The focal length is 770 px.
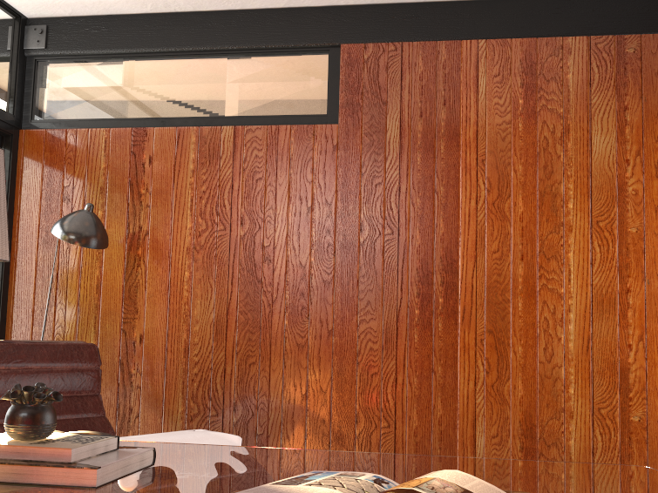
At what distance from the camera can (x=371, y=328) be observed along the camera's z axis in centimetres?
365

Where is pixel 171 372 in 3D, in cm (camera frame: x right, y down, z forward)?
(-77, 62, 379)

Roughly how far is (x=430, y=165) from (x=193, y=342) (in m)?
1.44

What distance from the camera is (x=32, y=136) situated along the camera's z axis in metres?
4.07

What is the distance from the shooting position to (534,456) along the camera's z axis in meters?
3.46

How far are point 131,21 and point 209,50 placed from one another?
1.49ft

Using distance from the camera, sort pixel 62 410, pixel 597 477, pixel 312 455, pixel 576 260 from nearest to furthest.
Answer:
pixel 597 477 < pixel 312 455 < pixel 62 410 < pixel 576 260

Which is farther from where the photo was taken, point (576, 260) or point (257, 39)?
point (257, 39)

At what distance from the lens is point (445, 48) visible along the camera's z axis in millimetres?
3753

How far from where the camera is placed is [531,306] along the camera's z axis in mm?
3541

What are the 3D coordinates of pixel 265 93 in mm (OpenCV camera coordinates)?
(-321, -772, 3920)

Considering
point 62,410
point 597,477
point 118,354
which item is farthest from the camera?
point 118,354

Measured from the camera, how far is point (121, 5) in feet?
13.0

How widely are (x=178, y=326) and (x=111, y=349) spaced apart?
0.37 m

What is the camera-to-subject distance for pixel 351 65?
382cm

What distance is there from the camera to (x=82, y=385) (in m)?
3.44

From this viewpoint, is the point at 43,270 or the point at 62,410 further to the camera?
the point at 43,270

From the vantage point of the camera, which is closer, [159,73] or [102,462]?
[102,462]

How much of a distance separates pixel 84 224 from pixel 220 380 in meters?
0.98

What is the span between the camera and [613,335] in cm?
346

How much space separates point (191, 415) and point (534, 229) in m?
1.86

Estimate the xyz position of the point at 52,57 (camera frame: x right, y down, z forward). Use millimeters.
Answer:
(-1459, -1001, 4129)

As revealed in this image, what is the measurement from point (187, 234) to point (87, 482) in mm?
2466
